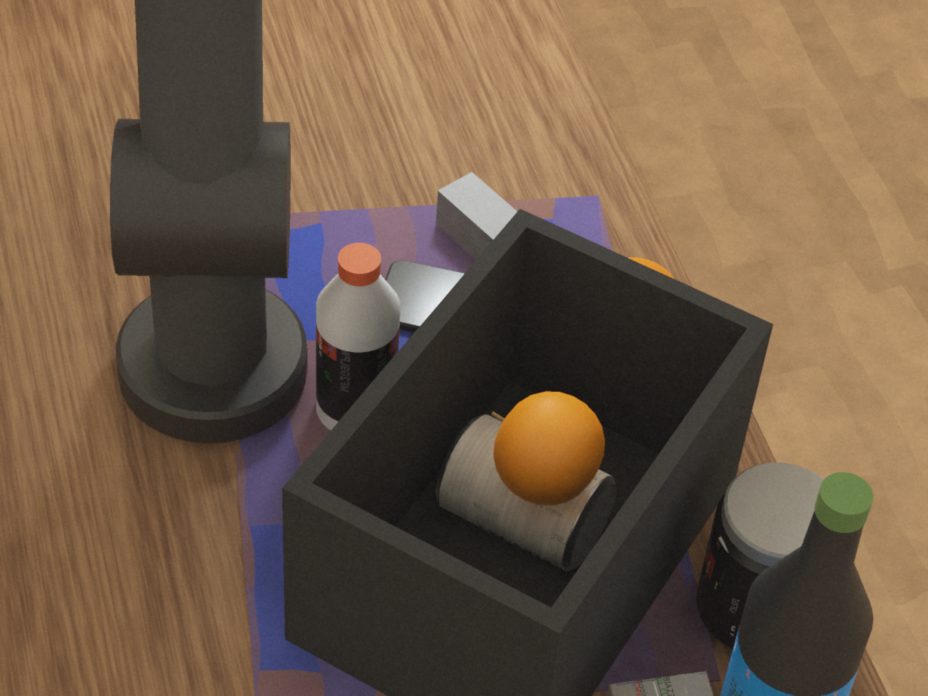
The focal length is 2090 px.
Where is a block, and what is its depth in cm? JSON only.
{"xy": [472, 213], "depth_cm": 166.9}
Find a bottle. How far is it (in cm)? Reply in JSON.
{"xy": [353, 331], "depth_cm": 147.4}
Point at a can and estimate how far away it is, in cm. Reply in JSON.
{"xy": [513, 516], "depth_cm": 145.0}
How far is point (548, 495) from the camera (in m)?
1.391
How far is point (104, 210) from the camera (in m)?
1.706
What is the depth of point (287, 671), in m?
1.421
